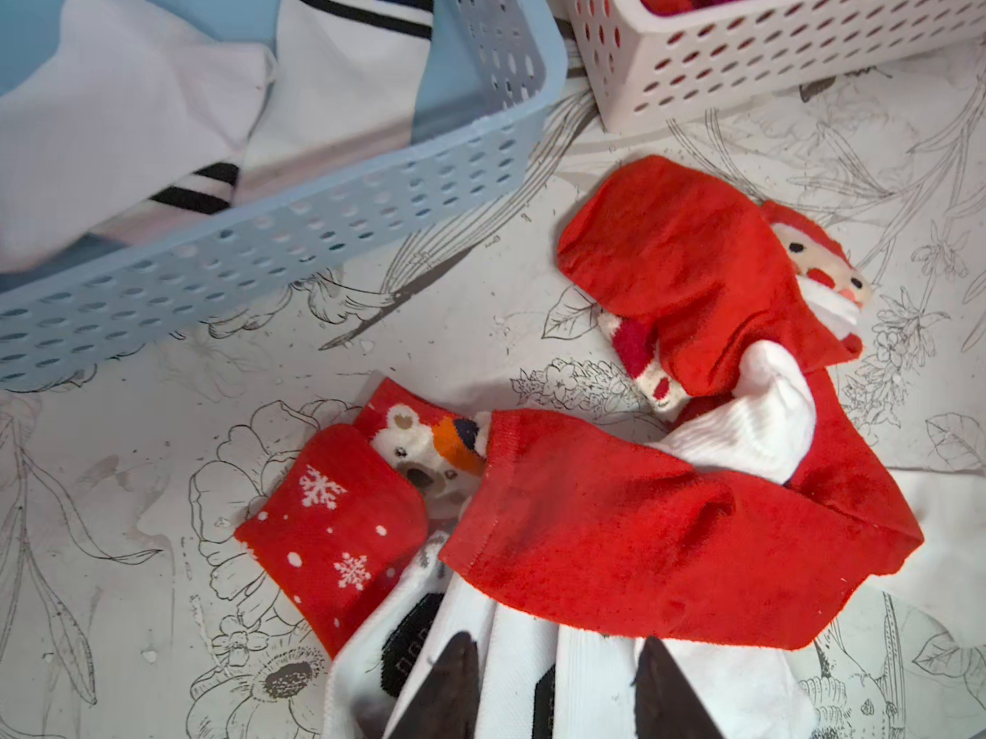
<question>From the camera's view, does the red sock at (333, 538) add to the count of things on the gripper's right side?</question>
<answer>no</answer>
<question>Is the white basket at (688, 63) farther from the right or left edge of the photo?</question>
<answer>left</answer>
